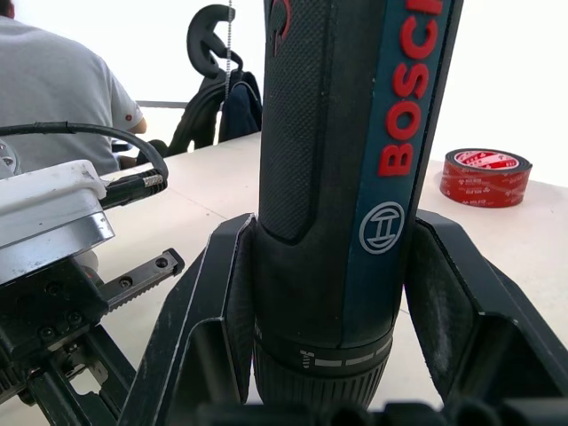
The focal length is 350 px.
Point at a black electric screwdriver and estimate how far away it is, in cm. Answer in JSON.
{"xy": [356, 71], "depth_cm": 5.8}
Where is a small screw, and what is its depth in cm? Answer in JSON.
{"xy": [46, 333], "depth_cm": 13.7}
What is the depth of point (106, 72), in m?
0.865
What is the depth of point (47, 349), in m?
0.137
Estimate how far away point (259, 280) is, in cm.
8.3
